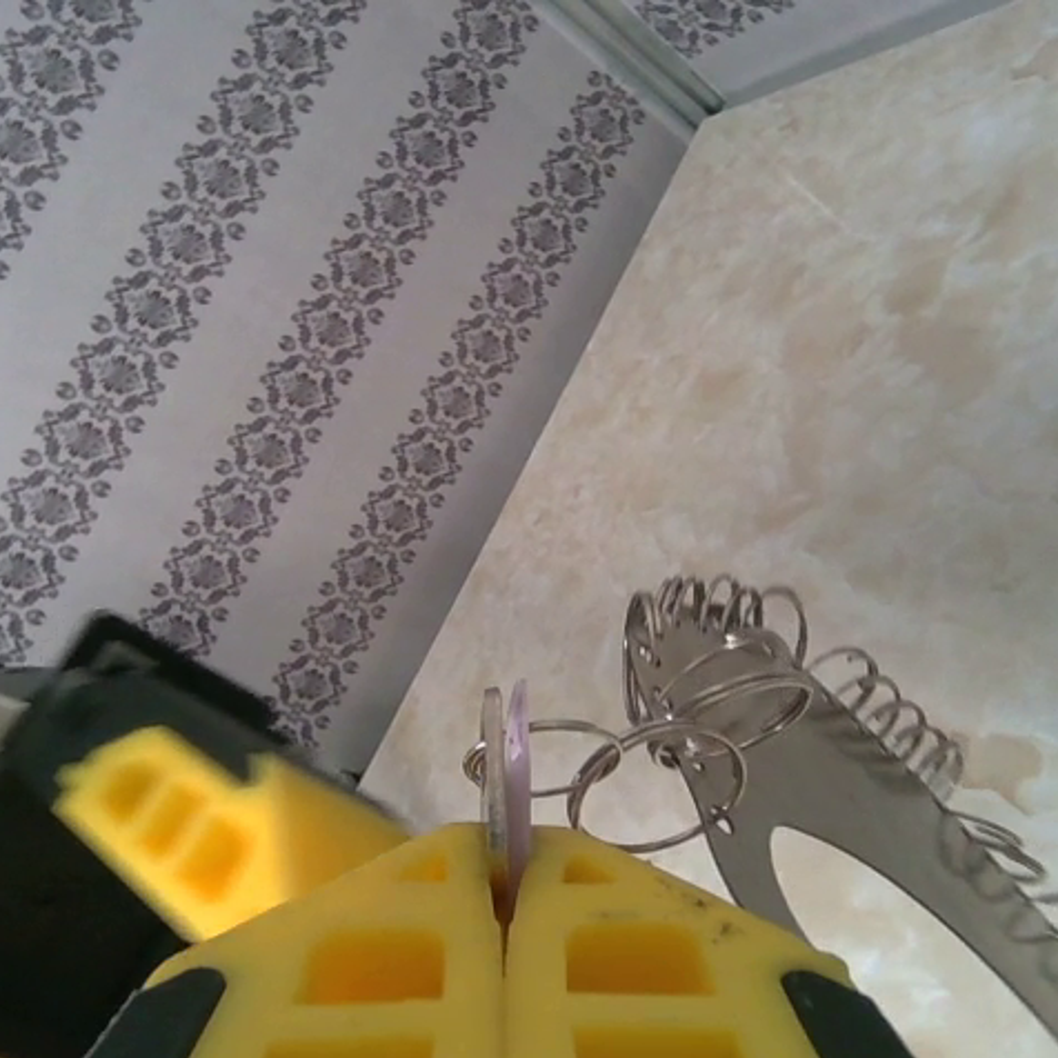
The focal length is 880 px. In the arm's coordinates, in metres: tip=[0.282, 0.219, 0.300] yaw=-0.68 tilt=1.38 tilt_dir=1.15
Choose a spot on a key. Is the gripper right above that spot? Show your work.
Key: pixel (501, 767)
Where the gripper would land: right of the picture
Gap right in the picture ≈ 0.012 m (as if seen from straight overhead; perspective puts the point's pixel left of the landing spot)
Gap up in the picture ≈ 0.002 m
Picture right, in the arm's axes = (cos(yaw), sin(yaw)) = (cos(-0.68), sin(-0.68)) = (0.778, -0.629)
Picture up, in the arm's axes = (-sin(yaw), cos(yaw)) = (0.629, 0.778)
Move = gap right × picture right + gap up × picture up = 0.012 × (0.778, -0.629) + 0.002 × (0.629, 0.778) = (0.011, -0.006) m
Target = tip + move = (0.282, 0.219) + (0.011, -0.006) = (0.293, 0.213) m
Length of the move = √(0.011² + (-0.006)²) = 0.013 m
Lined up (within 0.02 m)? 0.013 < 0.02, so yes
